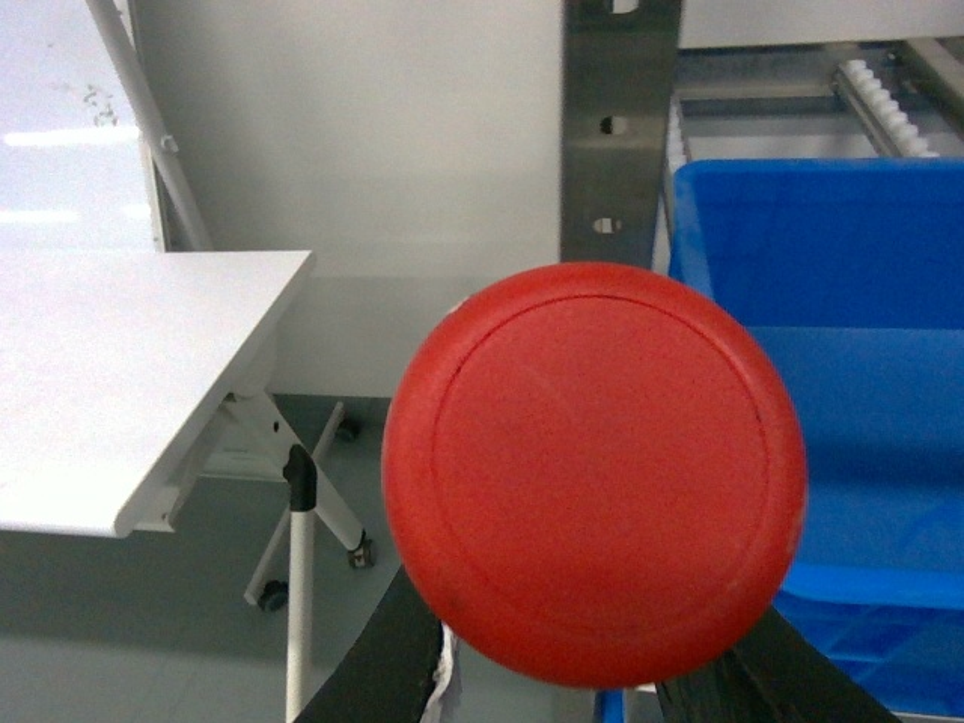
The real width of the red button at pixel (595,475) is roughly 4 centimeters.
The camera is separated from the red button at pixel (595,475) by 6 centimeters.
